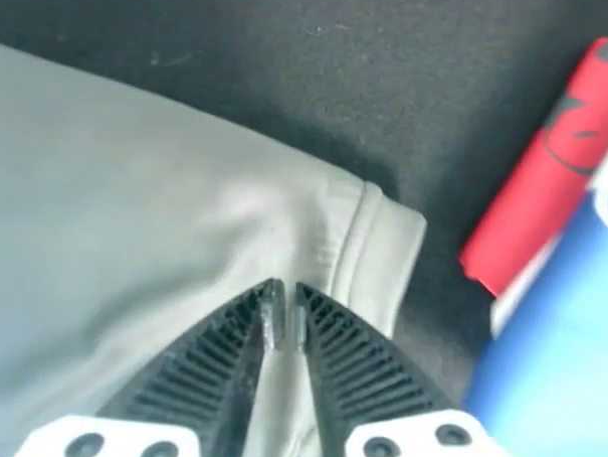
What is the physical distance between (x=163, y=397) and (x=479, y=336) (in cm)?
15.8

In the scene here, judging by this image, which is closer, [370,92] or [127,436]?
[127,436]

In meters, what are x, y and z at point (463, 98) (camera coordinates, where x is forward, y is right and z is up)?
(0.175, 0.062, 0.050)

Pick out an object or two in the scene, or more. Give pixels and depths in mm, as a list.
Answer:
- grey shirt (164,187): 152 mm
- blue shirt (575,368): 134 mm

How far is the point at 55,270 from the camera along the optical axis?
0.15m

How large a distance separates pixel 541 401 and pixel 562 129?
9.5cm

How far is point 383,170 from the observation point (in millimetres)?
180

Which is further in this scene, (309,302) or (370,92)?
(370,92)

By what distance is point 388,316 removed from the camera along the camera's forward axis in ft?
0.54

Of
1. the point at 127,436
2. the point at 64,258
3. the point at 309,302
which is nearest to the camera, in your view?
the point at 127,436

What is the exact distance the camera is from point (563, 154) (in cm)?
16.1

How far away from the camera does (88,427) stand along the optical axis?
0.224 ft

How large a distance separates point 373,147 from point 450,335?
0.293 feet

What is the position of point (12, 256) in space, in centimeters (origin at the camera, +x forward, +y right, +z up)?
(14.8, -9.4, -0.9)

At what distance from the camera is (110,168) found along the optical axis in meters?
0.15

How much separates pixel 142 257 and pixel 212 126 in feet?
0.16

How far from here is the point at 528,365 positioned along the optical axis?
13.6 cm

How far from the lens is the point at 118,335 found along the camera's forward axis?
0.502 feet
